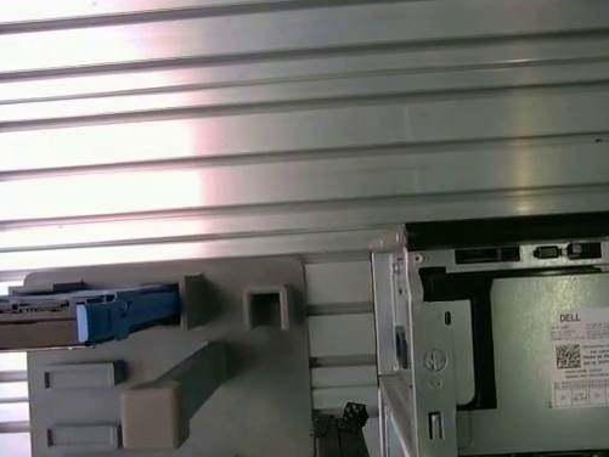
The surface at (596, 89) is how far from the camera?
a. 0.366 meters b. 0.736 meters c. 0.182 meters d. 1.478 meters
a.
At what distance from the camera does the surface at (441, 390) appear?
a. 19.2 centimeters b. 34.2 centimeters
a.
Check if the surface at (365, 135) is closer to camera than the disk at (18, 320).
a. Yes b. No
b.
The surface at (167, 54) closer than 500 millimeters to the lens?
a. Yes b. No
a.
